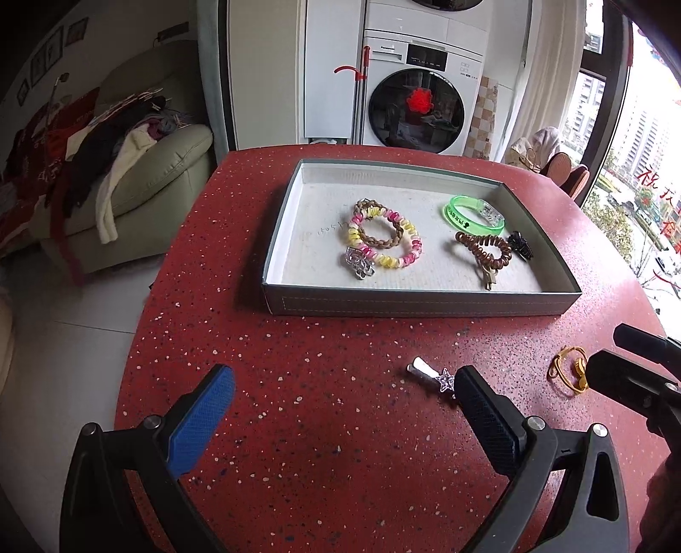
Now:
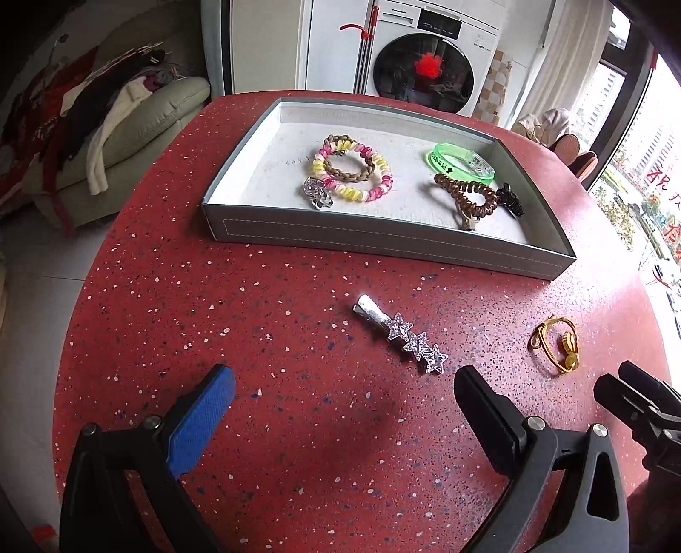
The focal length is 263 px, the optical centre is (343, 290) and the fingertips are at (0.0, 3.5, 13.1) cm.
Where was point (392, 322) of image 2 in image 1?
[441, 377]
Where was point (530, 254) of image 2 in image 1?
[544, 299]
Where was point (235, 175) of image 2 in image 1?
[280, 249]
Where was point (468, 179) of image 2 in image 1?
[484, 233]
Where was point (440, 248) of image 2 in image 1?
[470, 307]
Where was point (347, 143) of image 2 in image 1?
[376, 209]
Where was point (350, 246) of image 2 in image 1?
[396, 314]
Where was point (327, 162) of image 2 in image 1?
[361, 229]
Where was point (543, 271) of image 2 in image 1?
[554, 309]
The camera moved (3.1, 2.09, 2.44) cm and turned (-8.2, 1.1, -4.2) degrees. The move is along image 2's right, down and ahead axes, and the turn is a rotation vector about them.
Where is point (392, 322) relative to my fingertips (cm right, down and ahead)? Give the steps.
Match in image 1: (441, 377)
Lens distortion: too large to triangulate
Estimated depth ≈ 14.0 cm
Right of the camera = (x - centre x) * depth / focal length = (392 - 343) * 14.0 / 263 = 2.6 cm
Down from the camera = (y - centre y) * depth / focal length = (322 - 290) * 14.0 / 263 = 1.7 cm
Offset = (right, down, depth) - fingertips = (2.6, 1.7, 14.0) - (0.0, 3.5, 13.1) = (2.6, -1.8, 0.9) cm
If I closed now, would that point be between the fingertips? maybe
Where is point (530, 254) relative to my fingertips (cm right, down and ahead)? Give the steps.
Match in image 1: (544, 299)
Lens distortion: too large to triangulate
Estimated depth ≈ 15.6 cm
Right of the camera ≈ 13.8 cm
Down from the camera ≈ -2.7 cm
Offset = (right, down, depth) - fingertips = (13.8, -2.7, 15.6) - (0.0, 3.5, 13.1) = (13.8, -6.2, 2.5) cm
If I closed now, would that point be between the fingertips? no
